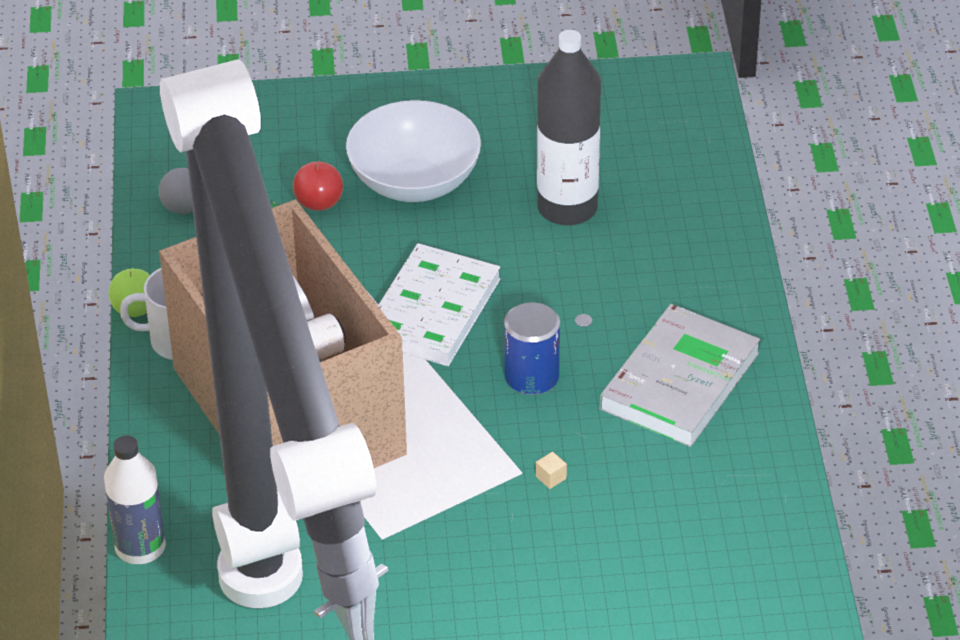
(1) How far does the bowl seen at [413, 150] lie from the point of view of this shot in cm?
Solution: roughly 414 cm
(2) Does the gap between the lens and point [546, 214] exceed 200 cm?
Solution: yes
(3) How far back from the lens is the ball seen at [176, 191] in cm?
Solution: roughly 401 cm
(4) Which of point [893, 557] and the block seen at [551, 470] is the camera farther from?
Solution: point [893, 557]
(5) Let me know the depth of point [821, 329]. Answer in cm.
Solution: roughly 516 cm
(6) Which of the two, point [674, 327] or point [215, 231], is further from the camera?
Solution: point [674, 327]
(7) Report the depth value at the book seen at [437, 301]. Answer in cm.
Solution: roughly 389 cm
